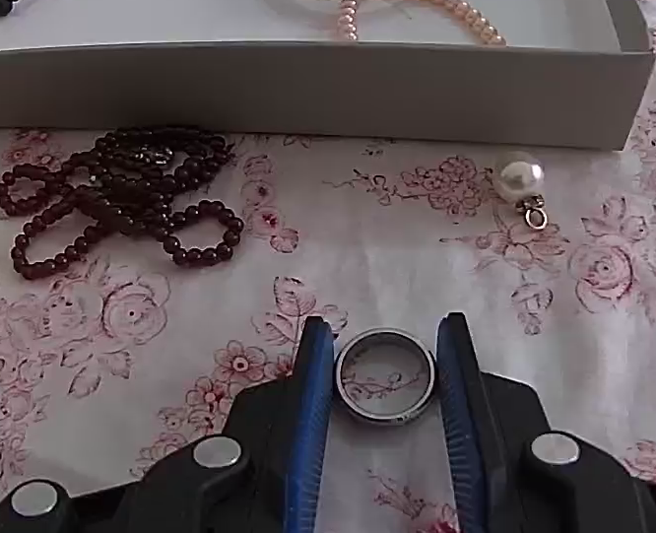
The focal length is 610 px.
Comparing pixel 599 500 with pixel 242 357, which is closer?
pixel 599 500

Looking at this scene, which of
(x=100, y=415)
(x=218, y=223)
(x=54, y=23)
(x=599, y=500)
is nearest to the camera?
(x=599, y=500)

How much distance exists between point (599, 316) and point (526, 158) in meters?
0.050

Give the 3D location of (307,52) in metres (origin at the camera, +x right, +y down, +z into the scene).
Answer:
(-0.005, -0.050, 0.138)

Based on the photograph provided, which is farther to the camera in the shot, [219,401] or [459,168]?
[459,168]

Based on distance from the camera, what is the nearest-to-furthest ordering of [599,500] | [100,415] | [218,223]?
[599,500] → [100,415] → [218,223]

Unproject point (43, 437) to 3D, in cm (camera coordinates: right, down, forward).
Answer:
(-6.6, 4.2, 12.8)

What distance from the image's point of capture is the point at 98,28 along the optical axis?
0.208 meters

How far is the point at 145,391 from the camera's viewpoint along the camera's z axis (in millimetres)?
133

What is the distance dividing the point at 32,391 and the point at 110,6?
15.6cm

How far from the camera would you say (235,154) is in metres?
0.168

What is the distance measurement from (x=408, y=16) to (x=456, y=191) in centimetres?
7.6

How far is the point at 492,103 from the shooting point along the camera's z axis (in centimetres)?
14.5

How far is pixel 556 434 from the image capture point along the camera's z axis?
0.078 metres

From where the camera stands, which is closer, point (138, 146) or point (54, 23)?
point (138, 146)

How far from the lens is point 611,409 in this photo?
0.119m

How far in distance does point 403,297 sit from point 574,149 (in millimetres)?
67

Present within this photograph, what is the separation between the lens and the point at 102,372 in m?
0.136

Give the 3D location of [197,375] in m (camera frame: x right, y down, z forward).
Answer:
(-0.029, 0.025, 0.134)

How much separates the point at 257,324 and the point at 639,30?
0.123m

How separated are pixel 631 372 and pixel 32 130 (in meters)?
0.188

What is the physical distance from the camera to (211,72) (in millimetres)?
148

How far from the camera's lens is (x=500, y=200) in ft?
0.497
